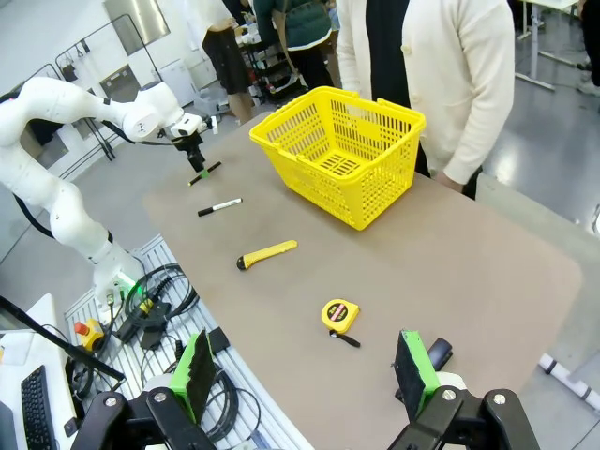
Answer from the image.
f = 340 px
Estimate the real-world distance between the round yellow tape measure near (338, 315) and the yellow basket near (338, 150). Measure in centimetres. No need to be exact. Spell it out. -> Fifty-one centimetres.
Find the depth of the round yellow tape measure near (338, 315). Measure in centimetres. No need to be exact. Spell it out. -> Sixty centimetres.
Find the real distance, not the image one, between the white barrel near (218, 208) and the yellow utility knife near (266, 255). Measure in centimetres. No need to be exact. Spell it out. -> Twenty-six centimetres.
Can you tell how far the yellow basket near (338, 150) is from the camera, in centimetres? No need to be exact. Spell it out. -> Ninety-four centimetres.
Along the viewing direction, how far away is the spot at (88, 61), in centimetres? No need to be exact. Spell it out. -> Three hundred sixteen centimetres.
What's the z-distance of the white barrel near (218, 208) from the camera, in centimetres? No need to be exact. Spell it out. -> Ninety-four centimetres.
